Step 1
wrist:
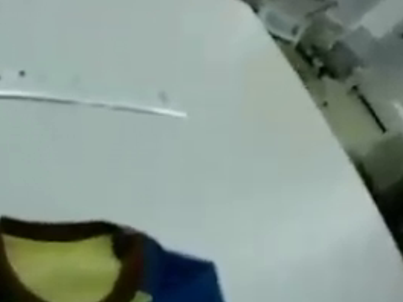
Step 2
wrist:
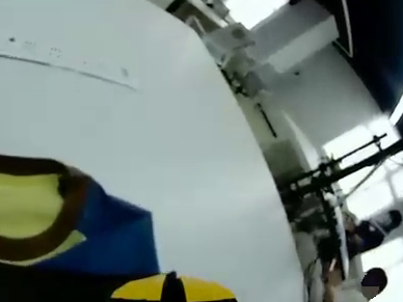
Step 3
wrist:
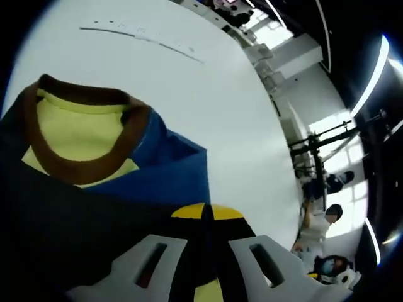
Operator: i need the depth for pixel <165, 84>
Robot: 166 mm from the camera.
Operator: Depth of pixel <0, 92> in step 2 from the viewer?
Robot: Close to 156 mm.
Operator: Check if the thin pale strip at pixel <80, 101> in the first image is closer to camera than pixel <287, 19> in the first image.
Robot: Yes.
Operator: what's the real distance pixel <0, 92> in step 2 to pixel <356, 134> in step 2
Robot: About 4740 mm.
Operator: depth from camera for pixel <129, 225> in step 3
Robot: Approximately 79 mm.
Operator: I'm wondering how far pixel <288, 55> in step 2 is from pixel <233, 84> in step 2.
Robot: Straight line: 1349 mm.
